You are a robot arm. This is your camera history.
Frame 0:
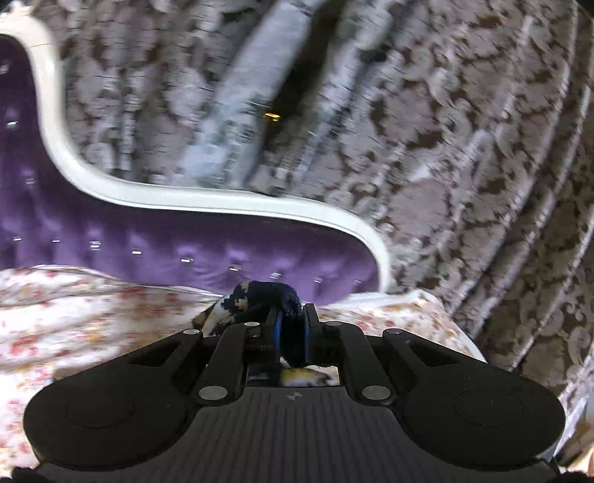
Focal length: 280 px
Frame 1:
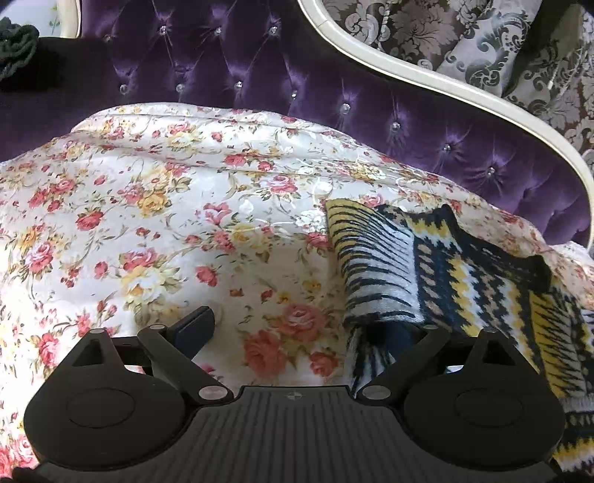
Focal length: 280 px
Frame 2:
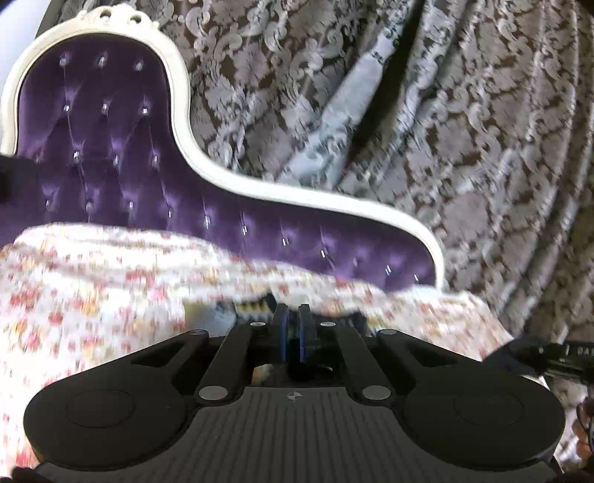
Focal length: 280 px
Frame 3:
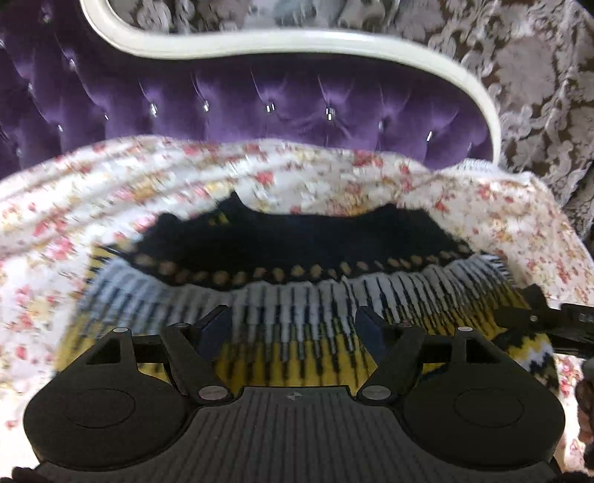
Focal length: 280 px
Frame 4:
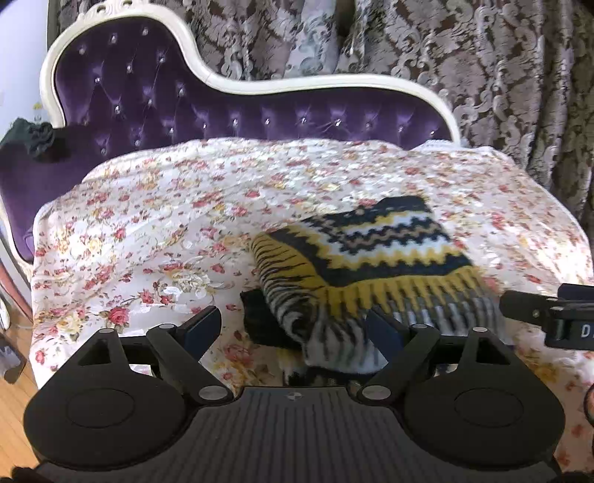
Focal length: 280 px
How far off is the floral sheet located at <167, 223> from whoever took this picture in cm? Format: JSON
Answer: {"answer_cm": 36.9}
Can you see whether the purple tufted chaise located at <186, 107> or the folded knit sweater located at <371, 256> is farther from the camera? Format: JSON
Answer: {"answer": "purple tufted chaise"}
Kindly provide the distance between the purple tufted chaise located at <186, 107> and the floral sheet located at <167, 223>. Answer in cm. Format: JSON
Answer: {"answer_cm": 47.4}
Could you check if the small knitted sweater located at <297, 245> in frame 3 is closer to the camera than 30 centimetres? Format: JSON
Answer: {"answer": true}
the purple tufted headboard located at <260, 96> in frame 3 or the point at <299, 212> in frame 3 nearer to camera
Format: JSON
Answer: {"answer": "point at <299, 212> in frame 3"}
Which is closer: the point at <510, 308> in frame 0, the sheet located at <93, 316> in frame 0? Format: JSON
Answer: {"answer": "sheet located at <93, 316> in frame 0"}
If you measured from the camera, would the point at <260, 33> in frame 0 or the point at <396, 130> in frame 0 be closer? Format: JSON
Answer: {"answer": "point at <260, 33> in frame 0"}
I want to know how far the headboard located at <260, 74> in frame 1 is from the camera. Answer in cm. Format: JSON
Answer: {"answer_cm": 39.4}
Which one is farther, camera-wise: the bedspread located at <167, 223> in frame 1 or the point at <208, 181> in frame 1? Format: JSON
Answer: {"answer": "point at <208, 181> in frame 1"}
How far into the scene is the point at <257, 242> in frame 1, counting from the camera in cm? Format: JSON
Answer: {"answer_cm": 19.0}
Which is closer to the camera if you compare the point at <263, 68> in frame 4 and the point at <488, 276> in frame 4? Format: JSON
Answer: {"answer": "point at <488, 276> in frame 4"}
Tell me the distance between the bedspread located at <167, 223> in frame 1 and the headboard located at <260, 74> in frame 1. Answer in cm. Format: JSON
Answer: {"answer_cm": 34.4}
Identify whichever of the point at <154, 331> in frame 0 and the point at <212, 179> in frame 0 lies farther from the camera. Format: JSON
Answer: {"answer": "point at <212, 179> in frame 0"}
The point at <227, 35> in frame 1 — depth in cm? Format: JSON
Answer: {"answer_cm": 35.0}
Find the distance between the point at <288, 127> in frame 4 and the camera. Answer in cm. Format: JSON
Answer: {"answer_cm": 70.2}
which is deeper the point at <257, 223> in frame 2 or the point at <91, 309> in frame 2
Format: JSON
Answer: {"answer": "point at <257, 223> in frame 2"}
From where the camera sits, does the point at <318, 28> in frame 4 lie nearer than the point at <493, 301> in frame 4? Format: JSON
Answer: {"answer": false}
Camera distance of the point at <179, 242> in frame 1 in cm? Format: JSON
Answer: {"answer_cm": 17.5}
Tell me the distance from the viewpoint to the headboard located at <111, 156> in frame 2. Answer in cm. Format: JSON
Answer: {"answer_cm": 48.8}
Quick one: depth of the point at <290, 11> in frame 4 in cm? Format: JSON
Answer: {"answer_cm": 52.8}
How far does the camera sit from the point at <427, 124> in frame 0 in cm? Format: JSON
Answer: {"answer_cm": 47.0}
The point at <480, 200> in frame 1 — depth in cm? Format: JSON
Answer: {"answer_cm": 36.4}
